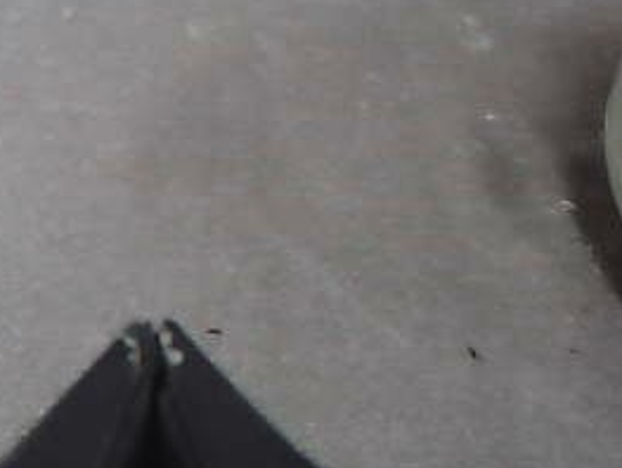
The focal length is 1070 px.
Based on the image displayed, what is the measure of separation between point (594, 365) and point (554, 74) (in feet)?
0.562

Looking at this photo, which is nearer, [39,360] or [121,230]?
[39,360]

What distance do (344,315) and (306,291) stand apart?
1.4cm

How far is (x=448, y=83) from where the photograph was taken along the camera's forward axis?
1.441 feet

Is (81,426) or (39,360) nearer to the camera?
(81,426)

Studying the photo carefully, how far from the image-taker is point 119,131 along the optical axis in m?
0.388

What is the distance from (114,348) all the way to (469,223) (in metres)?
0.256

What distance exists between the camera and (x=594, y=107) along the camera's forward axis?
43.5 cm

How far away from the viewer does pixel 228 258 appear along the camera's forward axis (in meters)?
0.336

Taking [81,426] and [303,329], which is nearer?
[81,426]

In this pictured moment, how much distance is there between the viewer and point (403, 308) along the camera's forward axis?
328mm

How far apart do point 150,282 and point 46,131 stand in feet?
0.303

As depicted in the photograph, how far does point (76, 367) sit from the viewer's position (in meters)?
0.292

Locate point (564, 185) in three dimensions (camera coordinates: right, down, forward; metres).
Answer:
(0.086, -0.017, 0.389)

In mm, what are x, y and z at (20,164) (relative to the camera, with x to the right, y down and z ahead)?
(-101, -24, 365)

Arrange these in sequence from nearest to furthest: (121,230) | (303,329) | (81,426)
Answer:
1. (81,426)
2. (303,329)
3. (121,230)

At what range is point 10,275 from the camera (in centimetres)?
31.8

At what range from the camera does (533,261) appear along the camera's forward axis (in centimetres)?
35.3

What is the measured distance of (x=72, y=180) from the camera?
1.182 ft

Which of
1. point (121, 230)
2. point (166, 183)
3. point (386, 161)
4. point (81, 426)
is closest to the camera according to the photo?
point (81, 426)

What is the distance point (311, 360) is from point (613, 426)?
79 mm

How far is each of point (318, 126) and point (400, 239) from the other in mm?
71

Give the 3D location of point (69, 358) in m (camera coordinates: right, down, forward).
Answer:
(-0.066, 0.035, 0.294)
